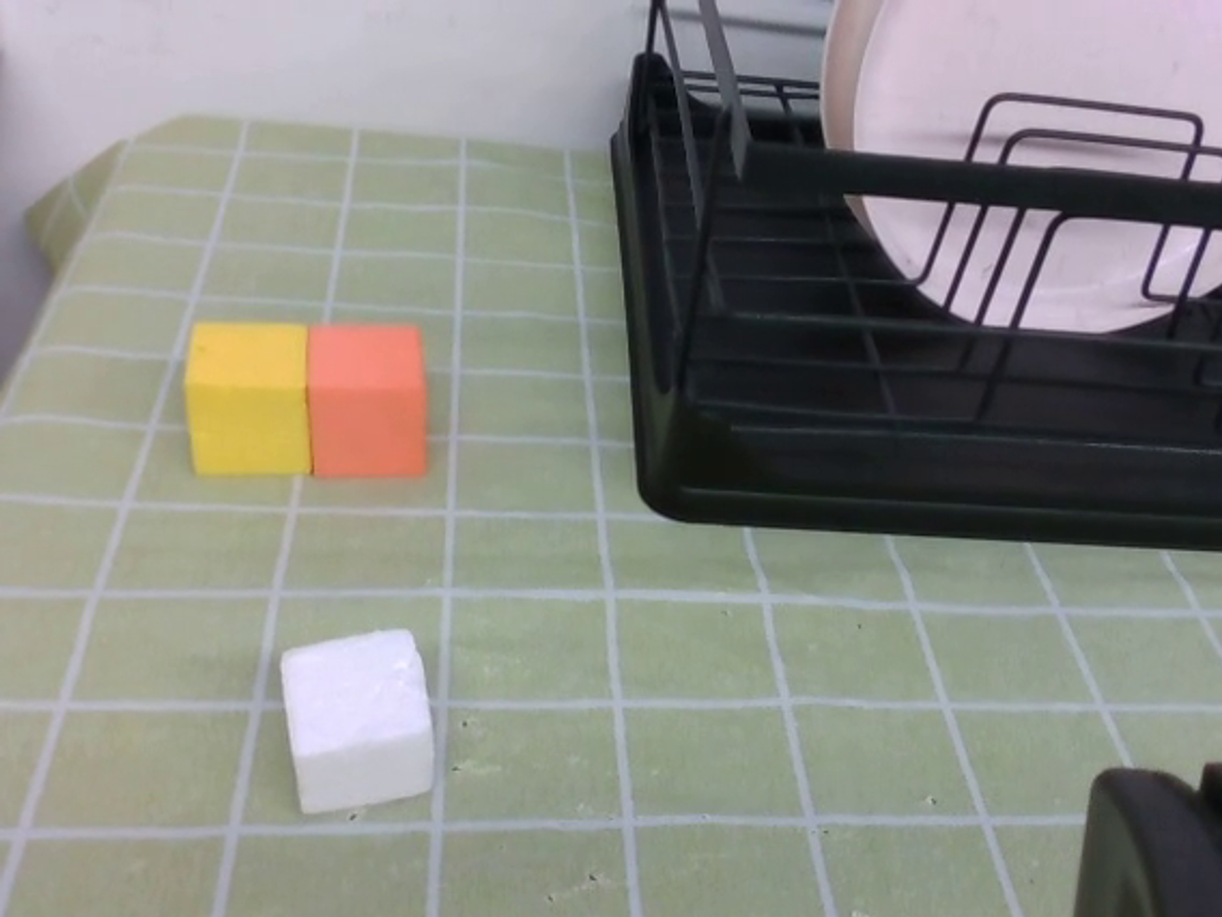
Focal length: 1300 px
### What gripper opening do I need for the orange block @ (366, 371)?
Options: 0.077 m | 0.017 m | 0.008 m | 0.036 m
0.036 m

